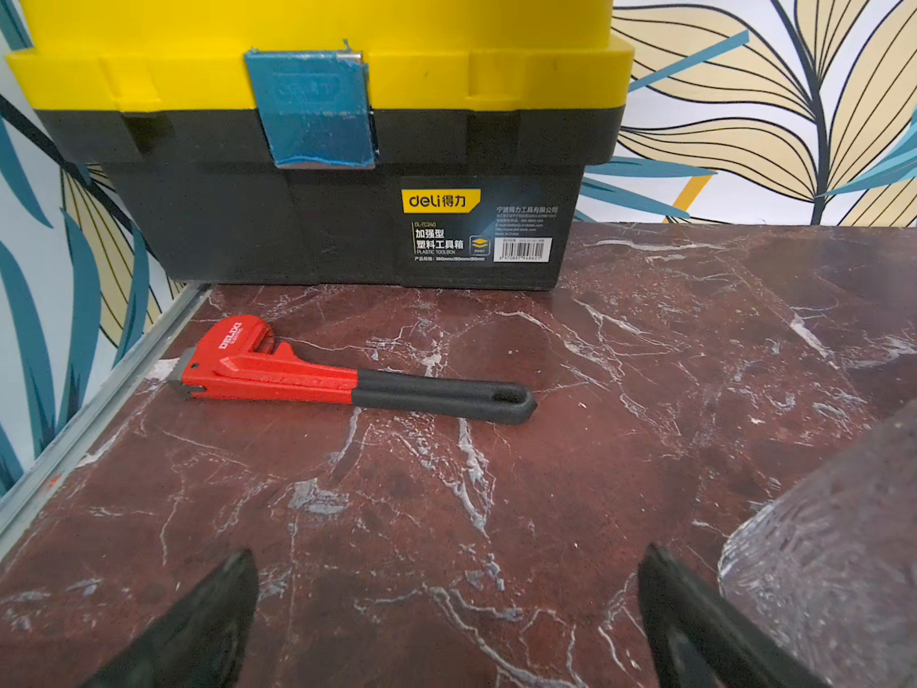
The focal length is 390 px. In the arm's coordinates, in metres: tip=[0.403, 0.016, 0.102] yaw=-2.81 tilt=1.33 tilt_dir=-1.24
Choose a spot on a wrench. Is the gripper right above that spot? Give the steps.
Wrench: pixel (267, 374)
Going straight down, the gripper lands at: (444, 658)
Gap right in the picture ~ -0.112 m
Gap up in the picture ~ 0.132 m
Picture right, in the arm's axes = (cos(yaw), sin(yaw)) = (cos(-2.81), sin(-2.81)) = (-0.946, -0.326)
Picture up, in the arm's axes = (-sin(yaw), cos(yaw)) = (0.326, -0.946)
Move = gap right * picture right + gap up * picture up = -0.112 * (-0.946, -0.326) + 0.132 * (0.326, -0.946) = (0.149, -0.088) m
New position = tip + move = (0.403, 0.016) + (0.149, -0.088) = (0.552, -0.072) m
Length of the move = sqrt(0.149**2 + (-0.088)**2) = 0.173 m
Lined up (within 0.02 m)? 0.173 >= 0.02, so no
